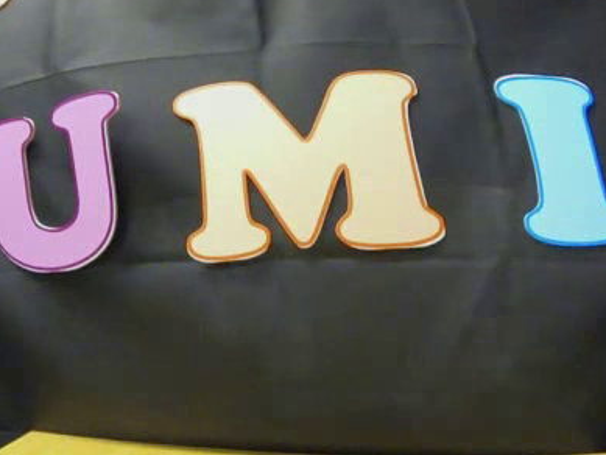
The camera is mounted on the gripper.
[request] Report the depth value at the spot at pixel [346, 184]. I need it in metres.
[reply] Somewhere near 0.704 m.
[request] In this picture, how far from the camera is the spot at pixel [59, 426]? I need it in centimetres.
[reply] Close to 70.9 cm.
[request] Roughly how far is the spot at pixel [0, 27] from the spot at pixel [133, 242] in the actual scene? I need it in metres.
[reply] ~0.593 m
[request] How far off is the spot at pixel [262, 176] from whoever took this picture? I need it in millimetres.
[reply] About 712 mm from the camera.
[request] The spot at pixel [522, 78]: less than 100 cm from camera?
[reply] yes
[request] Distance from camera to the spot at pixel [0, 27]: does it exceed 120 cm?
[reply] no
